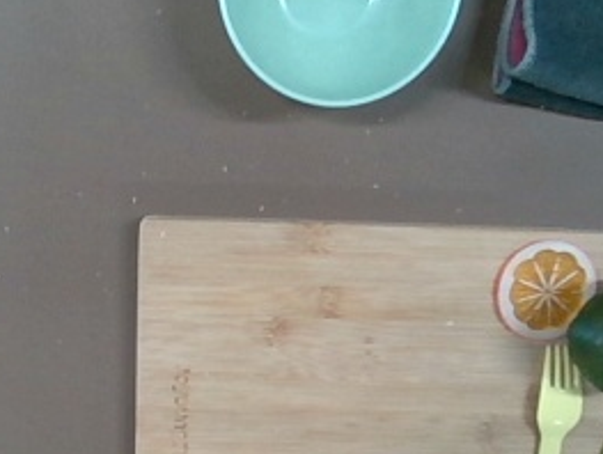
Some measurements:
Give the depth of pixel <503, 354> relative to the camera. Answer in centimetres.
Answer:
53.3 cm.
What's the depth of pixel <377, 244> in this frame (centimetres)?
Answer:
51.6 cm.
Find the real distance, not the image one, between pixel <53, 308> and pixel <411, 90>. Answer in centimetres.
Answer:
24.1 cm.
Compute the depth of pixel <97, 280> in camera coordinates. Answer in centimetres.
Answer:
51.3 cm.
